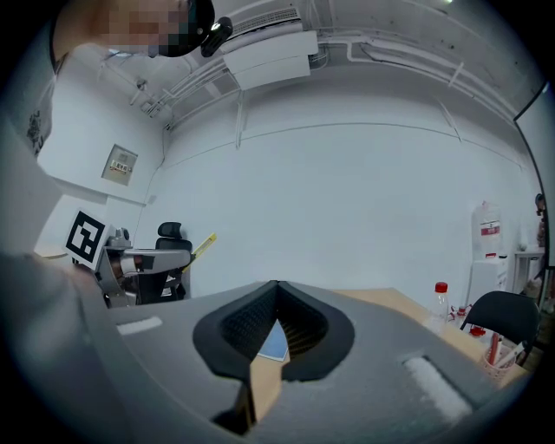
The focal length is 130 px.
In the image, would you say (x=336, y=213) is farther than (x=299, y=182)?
No

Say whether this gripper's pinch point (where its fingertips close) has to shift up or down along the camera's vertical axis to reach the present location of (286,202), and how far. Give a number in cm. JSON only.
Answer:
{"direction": "up", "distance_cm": 18.5}

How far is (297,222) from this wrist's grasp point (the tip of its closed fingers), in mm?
838

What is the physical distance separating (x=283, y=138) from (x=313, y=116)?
0.38 m

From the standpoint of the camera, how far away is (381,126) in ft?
2.73

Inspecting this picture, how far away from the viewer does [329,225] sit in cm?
86.3

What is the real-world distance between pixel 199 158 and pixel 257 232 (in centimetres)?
125.7

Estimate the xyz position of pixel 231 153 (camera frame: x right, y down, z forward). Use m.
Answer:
(-0.497, -0.690, 1.243)

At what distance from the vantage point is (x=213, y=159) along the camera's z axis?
1.31 m

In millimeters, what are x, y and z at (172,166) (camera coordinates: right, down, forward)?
(-1641, -832, 1614)

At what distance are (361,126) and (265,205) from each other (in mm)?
1085

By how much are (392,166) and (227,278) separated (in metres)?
1.61

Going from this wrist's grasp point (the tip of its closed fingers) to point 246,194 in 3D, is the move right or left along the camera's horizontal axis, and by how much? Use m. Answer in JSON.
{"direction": "left", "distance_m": 0.268}

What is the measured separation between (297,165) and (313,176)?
16.4cm

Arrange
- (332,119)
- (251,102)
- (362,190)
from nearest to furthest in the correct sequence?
(362,190)
(332,119)
(251,102)

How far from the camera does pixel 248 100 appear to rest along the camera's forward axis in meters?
1.36

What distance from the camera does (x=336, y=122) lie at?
3.151 ft

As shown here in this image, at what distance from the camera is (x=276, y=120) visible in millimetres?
1153

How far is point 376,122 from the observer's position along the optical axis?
846 mm

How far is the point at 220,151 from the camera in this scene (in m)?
1.30

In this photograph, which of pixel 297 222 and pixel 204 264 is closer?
pixel 297 222

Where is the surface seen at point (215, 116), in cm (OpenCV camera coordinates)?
(-90.1, -147.5, 148.0)

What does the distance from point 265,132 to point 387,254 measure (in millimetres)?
1459

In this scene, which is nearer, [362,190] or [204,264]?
[362,190]

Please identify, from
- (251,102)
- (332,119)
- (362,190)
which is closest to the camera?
(362,190)

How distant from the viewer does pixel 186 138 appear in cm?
162.6

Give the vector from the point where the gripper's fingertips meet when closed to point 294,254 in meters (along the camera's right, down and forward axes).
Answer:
(0.117, 0.190, 0.796)
